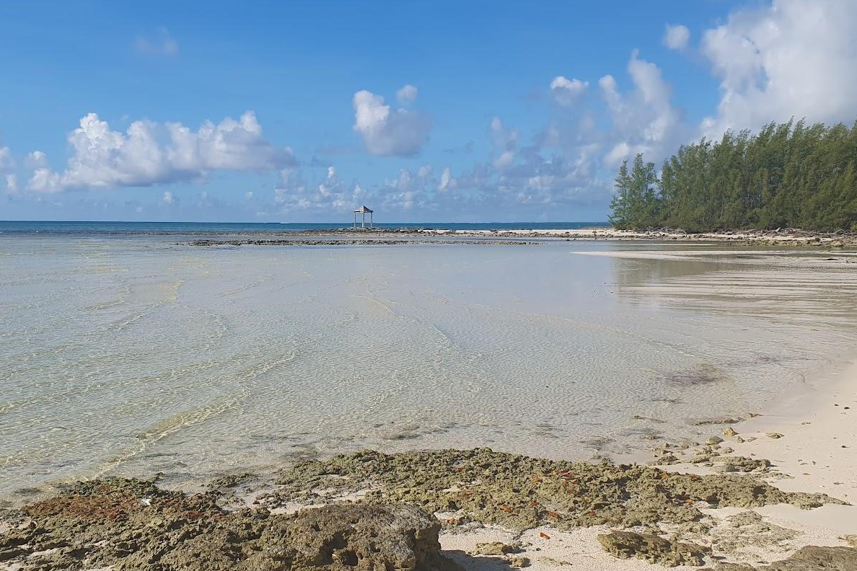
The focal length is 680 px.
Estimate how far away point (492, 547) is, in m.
5.098
